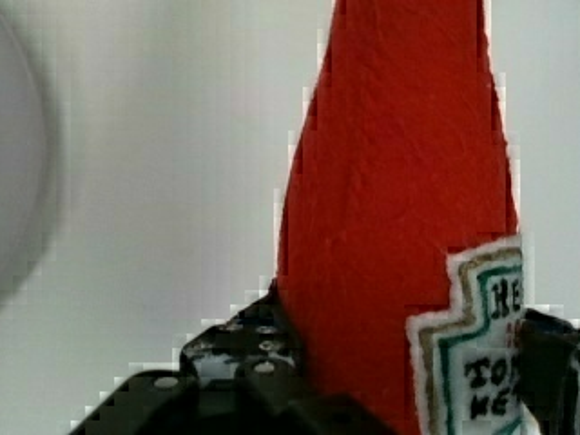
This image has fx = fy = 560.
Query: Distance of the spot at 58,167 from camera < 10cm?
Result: no
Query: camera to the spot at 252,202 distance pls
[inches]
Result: 9.1in
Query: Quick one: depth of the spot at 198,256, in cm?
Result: 23.1cm
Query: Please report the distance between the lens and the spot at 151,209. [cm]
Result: 23.3cm
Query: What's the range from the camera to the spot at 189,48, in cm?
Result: 23.2cm
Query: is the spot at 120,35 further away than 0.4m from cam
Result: no
